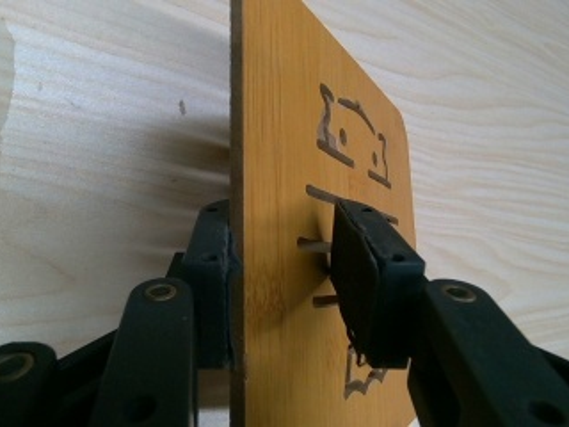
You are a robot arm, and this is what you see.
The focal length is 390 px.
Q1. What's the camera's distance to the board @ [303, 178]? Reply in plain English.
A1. The depth of the board @ [303, 178] is 10.1 centimetres.

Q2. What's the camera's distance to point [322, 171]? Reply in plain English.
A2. The depth of point [322, 171] is 11.4 centimetres.

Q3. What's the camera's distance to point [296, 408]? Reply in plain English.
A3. The depth of point [296, 408] is 8.6 centimetres.

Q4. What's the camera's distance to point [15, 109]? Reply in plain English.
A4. The depth of point [15, 109] is 11.4 centimetres.

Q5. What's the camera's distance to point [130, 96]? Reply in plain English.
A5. The depth of point [130, 96] is 13.5 centimetres.

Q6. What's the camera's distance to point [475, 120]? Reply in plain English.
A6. The depth of point [475, 120] is 25.4 centimetres.

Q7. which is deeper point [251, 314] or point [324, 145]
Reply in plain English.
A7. Of the pair point [251, 314] and point [324, 145], the one farther out is point [324, 145].

